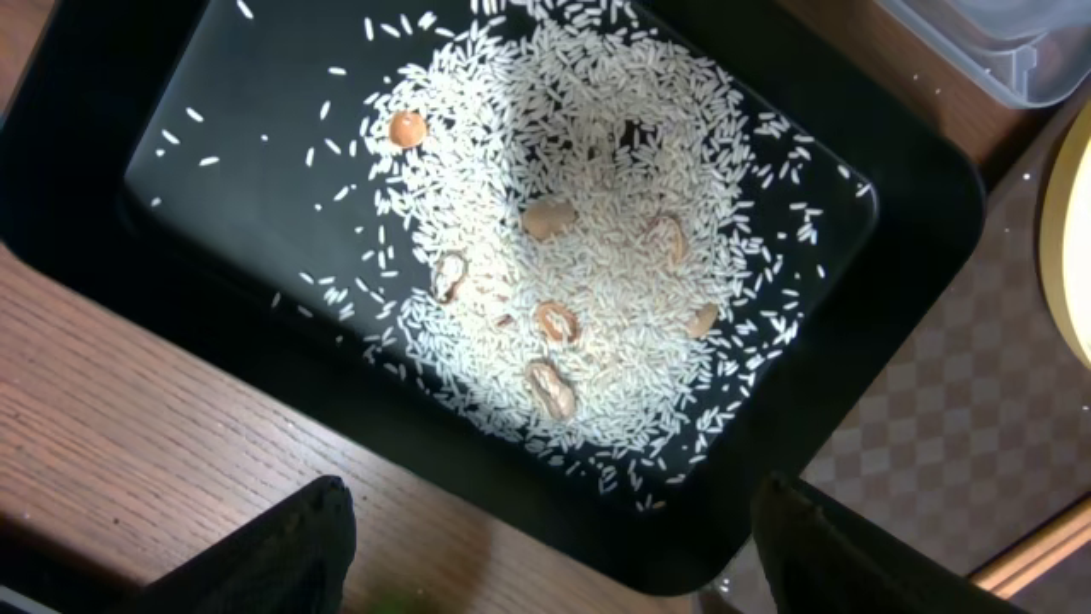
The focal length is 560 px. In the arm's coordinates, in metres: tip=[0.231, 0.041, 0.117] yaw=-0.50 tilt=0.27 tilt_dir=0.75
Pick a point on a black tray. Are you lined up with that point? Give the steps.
Black tray: at (74, 229)
Where the gripper would land: (520, 331)
Error right in the picture ≈ -0.148 m
Error up in the picture ≈ 0.039 m
Picture right, in the arm's axes = (cos(yaw), sin(yaw)) = (cos(-0.50), sin(-0.50)) = (0.878, -0.479)
Picture up, in the arm's axes = (-sin(yaw), cos(yaw)) = (0.479, 0.878)
Move = error right × picture right + error up × picture up = -0.148 × (0.878, -0.479) + 0.039 × (0.479, 0.878) = (-0.111, 0.105) m
Target = tip + move = (0.231, 0.041) + (-0.111, 0.105) = (0.120, 0.146) m
Length of the move = √((-0.111)² + 0.105²) = 0.153 m
Lined up (within 0.02 m)? 0.153 ≥ 0.02, so no
